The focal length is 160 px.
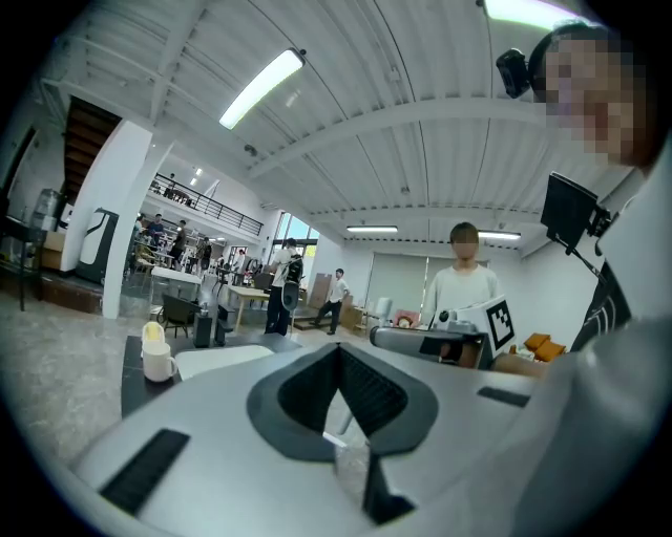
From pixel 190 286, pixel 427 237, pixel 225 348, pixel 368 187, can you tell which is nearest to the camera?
pixel 225 348

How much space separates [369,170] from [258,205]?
22.110 feet

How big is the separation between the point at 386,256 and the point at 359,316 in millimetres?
1861

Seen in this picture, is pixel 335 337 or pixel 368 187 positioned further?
pixel 335 337

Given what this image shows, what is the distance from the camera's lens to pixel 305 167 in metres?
2.145

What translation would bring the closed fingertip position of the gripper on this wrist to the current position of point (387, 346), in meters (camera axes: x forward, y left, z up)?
(0.051, -0.049, -0.035)

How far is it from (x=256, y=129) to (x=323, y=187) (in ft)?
4.590

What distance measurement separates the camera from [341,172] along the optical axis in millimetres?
2164

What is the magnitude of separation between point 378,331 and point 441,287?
0.914 metres

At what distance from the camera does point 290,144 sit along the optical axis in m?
1.734

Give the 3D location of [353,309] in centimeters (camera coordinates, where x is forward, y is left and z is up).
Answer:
(403.4, -43.3, -111.0)

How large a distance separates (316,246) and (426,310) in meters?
4.749

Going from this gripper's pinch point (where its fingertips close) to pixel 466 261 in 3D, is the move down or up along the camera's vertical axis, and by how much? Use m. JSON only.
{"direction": "up", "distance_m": 0.089}

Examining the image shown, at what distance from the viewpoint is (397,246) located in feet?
14.047

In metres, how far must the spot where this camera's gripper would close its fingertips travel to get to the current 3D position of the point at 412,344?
0.091

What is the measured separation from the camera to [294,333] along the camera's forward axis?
2.919 meters

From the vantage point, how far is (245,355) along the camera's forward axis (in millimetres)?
572

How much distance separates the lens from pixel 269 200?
2.883 m

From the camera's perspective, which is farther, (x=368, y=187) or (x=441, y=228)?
(x=441, y=228)

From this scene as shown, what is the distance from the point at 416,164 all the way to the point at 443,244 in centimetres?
281.3

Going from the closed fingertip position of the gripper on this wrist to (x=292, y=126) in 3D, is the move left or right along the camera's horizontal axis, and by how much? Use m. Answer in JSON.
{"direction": "left", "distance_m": 0.522}

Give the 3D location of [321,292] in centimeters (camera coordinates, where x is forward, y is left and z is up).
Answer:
(499.3, 47.4, -78.8)

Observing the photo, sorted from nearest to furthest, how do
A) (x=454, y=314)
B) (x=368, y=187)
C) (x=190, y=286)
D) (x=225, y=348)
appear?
(x=454, y=314)
(x=225, y=348)
(x=190, y=286)
(x=368, y=187)

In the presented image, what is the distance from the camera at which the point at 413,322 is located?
11.910ft

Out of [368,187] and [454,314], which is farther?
[368,187]

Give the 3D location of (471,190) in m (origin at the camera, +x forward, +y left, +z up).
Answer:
(1.744, -1.952, 1.118)

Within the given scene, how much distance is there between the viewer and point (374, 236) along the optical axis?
4.399 m
